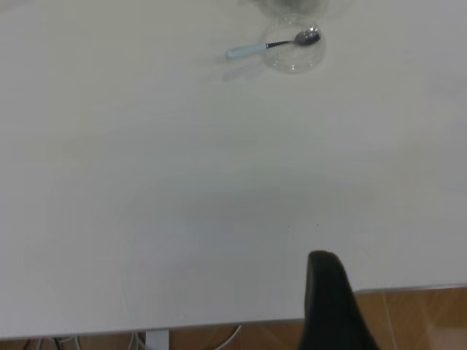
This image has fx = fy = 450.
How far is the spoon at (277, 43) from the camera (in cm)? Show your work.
Physical size ~ 12.7 cm
Edges: (229, 58), (319, 32)
Size in pixels = sqrt((319 - 229)**2 + (58 - 32)**2) = 94 px
Depth = focal length * physical size / size in pixels = 450 * 12.7 / 94 = 60.8 cm
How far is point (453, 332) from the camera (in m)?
1.23
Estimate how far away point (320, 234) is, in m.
0.48
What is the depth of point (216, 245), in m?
0.48
